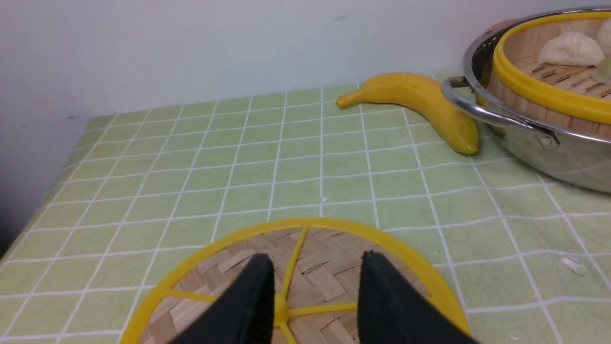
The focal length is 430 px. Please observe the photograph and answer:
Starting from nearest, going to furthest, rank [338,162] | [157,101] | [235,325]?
[235,325], [338,162], [157,101]

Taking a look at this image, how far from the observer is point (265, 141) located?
0.48 metres

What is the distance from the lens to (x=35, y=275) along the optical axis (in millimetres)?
373

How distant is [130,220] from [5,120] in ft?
1.00

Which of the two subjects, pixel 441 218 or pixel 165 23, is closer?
pixel 441 218

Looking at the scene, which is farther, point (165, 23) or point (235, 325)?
point (165, 23)

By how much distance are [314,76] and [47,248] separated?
35.1 cm

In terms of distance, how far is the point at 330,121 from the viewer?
0.49 metres

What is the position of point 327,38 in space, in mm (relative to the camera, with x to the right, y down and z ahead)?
(24, -167, 521)

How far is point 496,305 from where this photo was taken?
0.927 ft

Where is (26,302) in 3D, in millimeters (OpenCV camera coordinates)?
(-229, 101, 351)

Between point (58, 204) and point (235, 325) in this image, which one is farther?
point (58, 204)

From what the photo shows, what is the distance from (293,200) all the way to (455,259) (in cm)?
14.9

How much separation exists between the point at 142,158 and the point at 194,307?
23.4 centimetres

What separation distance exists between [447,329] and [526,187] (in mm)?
326

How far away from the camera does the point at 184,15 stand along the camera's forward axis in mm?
497

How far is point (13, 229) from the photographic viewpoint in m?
0.69

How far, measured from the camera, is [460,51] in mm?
537

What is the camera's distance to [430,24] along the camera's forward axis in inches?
20.27

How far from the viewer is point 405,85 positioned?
47.3 cm

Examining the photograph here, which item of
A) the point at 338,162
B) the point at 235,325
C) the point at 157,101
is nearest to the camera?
the point at 235,325

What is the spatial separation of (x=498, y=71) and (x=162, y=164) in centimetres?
34.9

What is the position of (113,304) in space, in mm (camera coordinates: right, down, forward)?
(-150, 98, 334)
